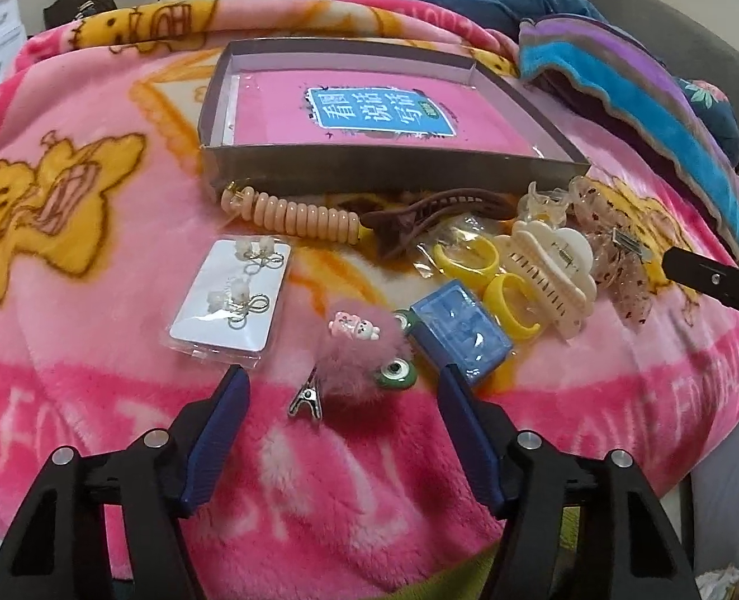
The segment joining the fluffy pink hair clip seen at (349, 356) and the shallow grey box seen at (369, 163) has a length of 125 mm.
The camera sees the shallow grey box seen at (369, 163) at a depth of 193 mm.
The distance from the camera to the fluffy pink hair clip seen at (349, 356) is 119 mm.
Along the camera's viewing axis, the pink blanket seen at (61, 322) is 114 mm out.
The camera is separated from the point at (252, 271) by 149 mm.
